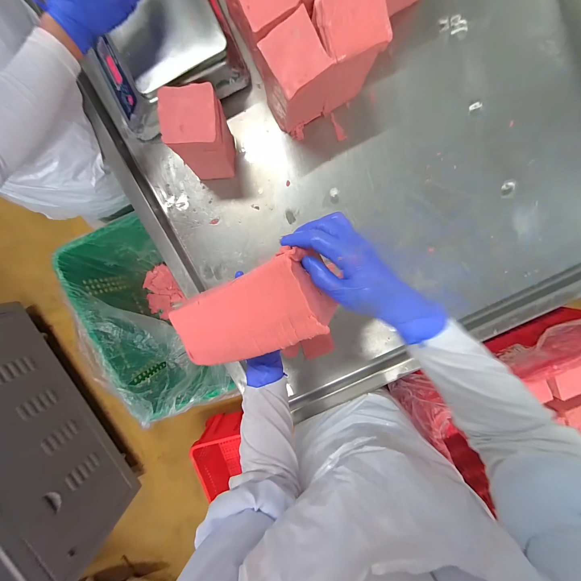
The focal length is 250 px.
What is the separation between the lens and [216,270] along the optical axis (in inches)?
24.18

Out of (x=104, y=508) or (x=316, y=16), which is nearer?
(x=316, y=16)

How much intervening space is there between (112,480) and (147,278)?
4.355ft

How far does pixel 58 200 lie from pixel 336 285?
663mm

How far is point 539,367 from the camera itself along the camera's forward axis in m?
0.498

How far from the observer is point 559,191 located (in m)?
0.565

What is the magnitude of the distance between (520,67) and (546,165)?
0.217 m

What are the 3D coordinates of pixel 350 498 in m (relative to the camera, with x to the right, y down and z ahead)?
(0.059, 0.205, 0.246)

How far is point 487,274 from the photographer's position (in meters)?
0.594

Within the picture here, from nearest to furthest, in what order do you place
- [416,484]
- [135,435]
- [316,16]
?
[416,484] → [316,16] → [135,435]

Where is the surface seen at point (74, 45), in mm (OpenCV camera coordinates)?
(-325, -368, 375)

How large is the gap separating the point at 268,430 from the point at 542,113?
84.7cm

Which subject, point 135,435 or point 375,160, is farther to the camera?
point 135,435

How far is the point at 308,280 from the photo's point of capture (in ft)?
0.874

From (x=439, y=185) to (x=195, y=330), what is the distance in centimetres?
60.5

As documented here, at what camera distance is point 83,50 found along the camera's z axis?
387 millimetres

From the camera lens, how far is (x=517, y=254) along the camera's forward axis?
591 millimetres

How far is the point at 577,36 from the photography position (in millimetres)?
520

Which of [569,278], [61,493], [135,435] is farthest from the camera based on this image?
[135,435]

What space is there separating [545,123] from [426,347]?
0.639 meters

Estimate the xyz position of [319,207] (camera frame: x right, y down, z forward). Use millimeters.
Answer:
(69, -197, 592)

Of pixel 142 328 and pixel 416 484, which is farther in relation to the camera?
pixel 142 328

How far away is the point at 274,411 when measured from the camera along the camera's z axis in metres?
0.411
